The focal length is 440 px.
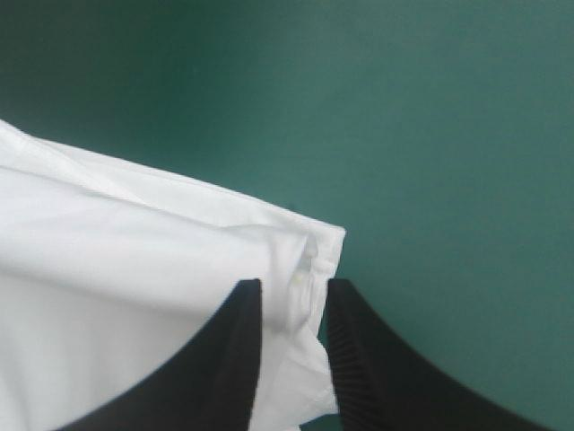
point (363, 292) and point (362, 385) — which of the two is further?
point (363, 292)

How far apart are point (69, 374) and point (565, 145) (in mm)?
256

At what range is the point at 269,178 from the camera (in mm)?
221

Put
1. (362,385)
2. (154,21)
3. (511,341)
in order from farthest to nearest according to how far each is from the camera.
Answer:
(154,21)
(511,341)
(362,385)

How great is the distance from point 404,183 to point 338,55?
7.5 cm

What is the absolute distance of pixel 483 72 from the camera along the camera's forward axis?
22.5cm

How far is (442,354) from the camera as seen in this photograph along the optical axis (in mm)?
200

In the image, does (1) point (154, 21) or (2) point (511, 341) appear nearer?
(2) point (511, 341)

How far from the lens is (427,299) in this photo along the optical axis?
0.673 ft

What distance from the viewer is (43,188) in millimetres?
223

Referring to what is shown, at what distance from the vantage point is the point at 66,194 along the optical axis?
0.22 m

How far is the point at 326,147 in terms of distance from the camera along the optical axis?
0.22m

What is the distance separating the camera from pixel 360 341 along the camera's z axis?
8.6 centimetres

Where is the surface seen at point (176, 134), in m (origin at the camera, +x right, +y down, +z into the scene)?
(-0.056, -0.031, 0.229)

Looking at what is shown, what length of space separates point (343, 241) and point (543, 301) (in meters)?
0.09

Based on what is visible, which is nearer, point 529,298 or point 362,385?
point 362,385

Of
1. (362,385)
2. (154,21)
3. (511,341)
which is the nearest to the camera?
(362,385)

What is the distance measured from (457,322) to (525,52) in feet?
0.46

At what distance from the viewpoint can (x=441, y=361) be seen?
20.0 centimetres

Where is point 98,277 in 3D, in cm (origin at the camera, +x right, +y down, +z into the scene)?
(-8.9, 3.9, 21.1)

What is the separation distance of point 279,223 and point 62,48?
0.15 meters

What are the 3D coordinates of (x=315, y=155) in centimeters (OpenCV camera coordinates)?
(1.5, -2.0, 22.2)

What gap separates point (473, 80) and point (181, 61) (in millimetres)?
151
